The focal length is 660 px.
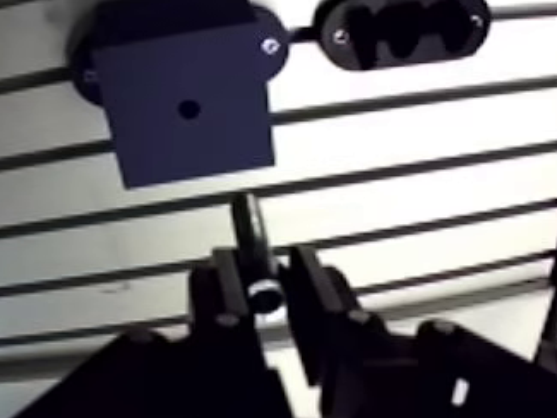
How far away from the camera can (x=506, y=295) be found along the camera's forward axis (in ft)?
1.647

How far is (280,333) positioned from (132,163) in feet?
0.736

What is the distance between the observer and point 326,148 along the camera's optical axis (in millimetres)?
401

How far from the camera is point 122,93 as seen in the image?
282 millimetres

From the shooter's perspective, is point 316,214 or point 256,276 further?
point 316,214

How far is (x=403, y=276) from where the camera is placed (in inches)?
18.71

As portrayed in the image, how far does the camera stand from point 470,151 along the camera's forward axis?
1.382ft

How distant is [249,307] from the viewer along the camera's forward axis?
0.148 meters

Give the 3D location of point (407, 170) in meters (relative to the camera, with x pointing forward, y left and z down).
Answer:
(0.426, -0.085, -0.025)

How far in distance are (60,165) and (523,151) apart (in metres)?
0.307

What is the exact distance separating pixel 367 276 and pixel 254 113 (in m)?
0.207

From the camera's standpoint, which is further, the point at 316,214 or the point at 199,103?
the point at 316,214

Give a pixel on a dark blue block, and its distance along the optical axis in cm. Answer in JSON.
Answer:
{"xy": [187, 86], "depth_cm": 28.6}

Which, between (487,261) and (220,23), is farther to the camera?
(487,261)

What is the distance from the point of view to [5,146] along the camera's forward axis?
1.186 feet

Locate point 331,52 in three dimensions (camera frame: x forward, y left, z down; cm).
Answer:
(35.4, -3.1, -8.5)

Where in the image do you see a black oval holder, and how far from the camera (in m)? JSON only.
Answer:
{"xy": [403, 24], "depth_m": 0.331}

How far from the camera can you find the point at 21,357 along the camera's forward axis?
466 mm

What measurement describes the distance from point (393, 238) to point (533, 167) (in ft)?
0.372
